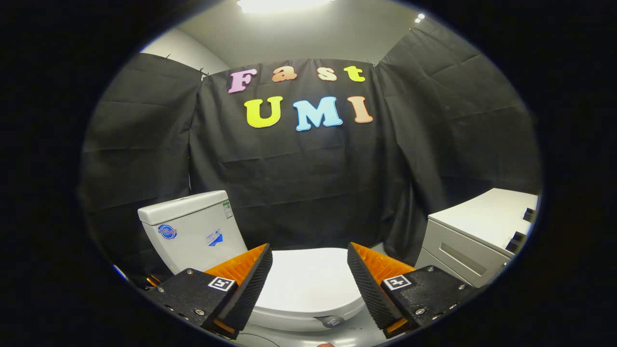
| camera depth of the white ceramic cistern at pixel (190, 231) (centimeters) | 33.3 |
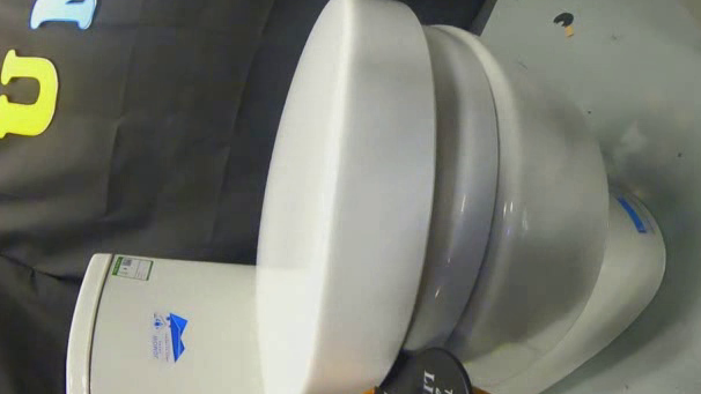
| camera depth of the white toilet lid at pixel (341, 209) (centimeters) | 12.1 |
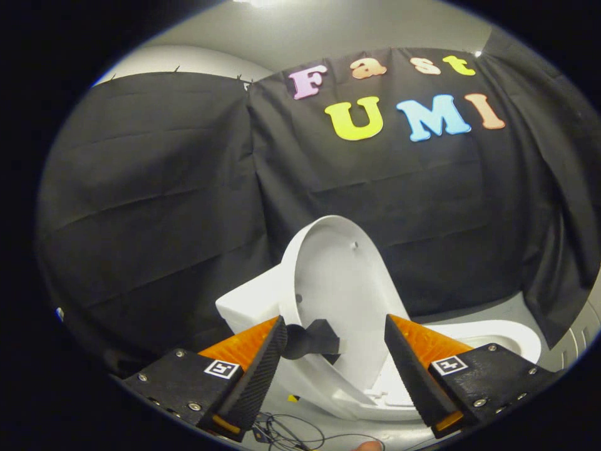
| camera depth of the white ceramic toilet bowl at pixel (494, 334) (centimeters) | 25.2 |
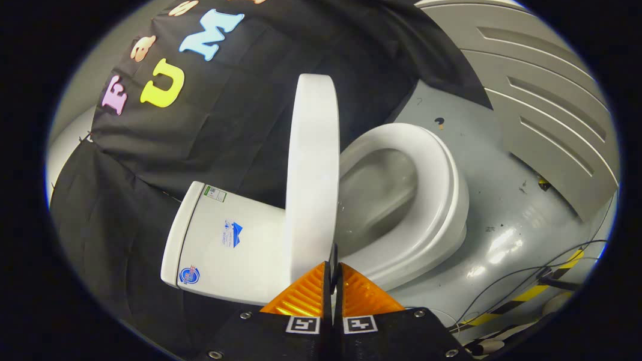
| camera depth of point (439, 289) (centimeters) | 42.4 |
